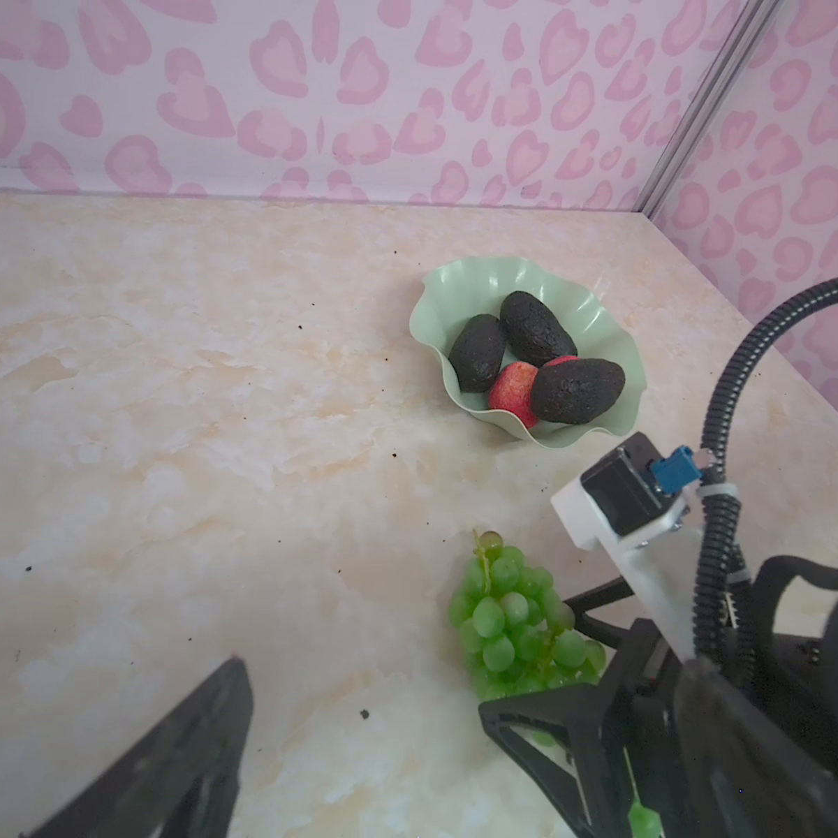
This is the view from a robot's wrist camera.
The remaining forward travel before the fingers are even with the green bowl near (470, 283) is 41.8 cm.
The separation between the fingertips and the dark avocado near (479, 347) measures 34.3 cm.
The sideways correction needed to align the end effector with the green bowl is 1.4 cm right.
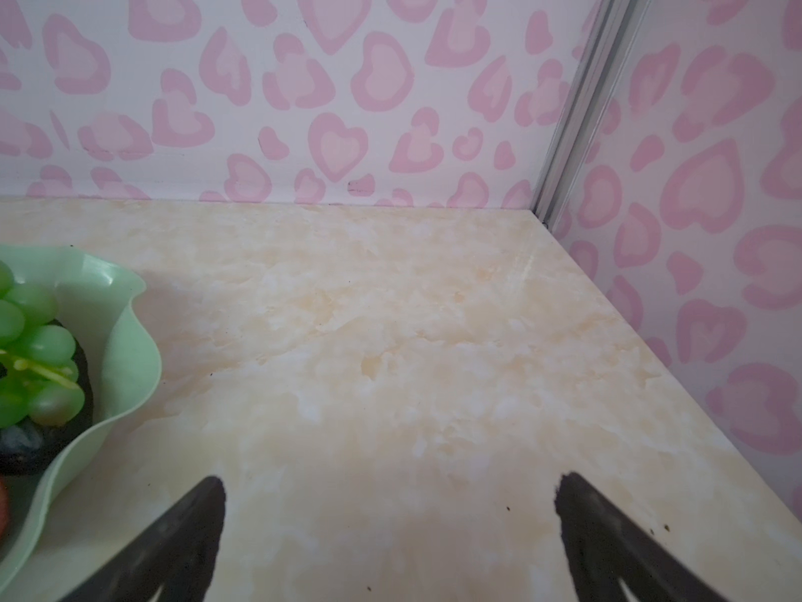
The remaining forward travel before the fingers are even with the mint-green fruit bowl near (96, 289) is 12.1 cm.
The sideways correction needed to align the end effector with the mint-green fruit bowl is 17.1 cm left.
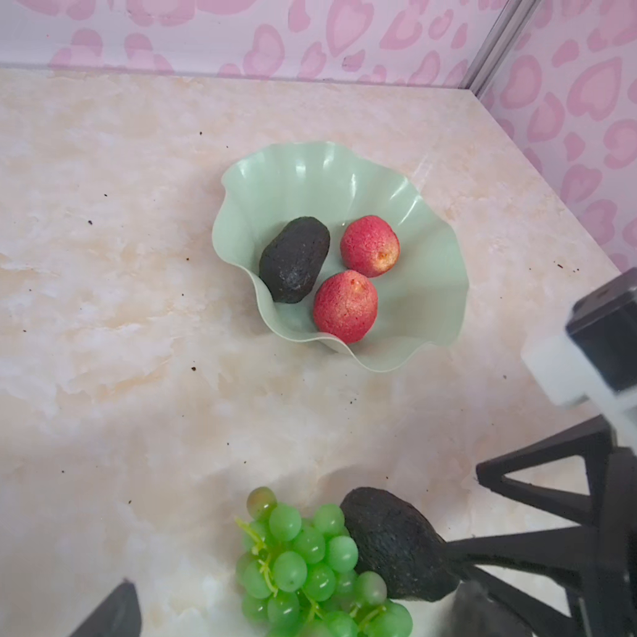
The remaining forward travel before the fingers are even with the pale green fruit bowl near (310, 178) is 36.7 cm.
The sideways correction needed to align the end effector with the red apple near (347, 297) is 4.6 cm right.
